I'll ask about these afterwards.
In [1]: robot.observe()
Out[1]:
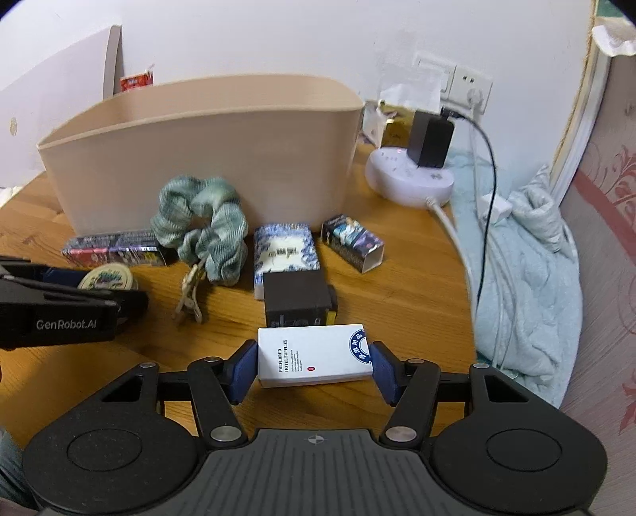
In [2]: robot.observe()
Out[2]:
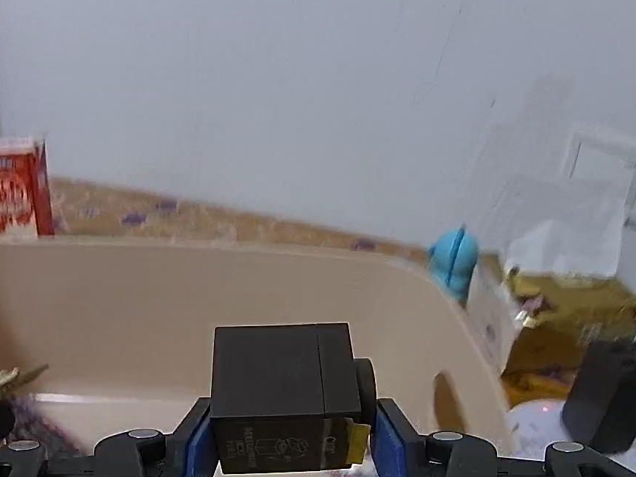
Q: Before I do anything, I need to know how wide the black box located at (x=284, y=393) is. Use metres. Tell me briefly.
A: I'd put it at 0.040 m.
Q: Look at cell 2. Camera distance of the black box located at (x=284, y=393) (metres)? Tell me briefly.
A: Close to 0.130 m.
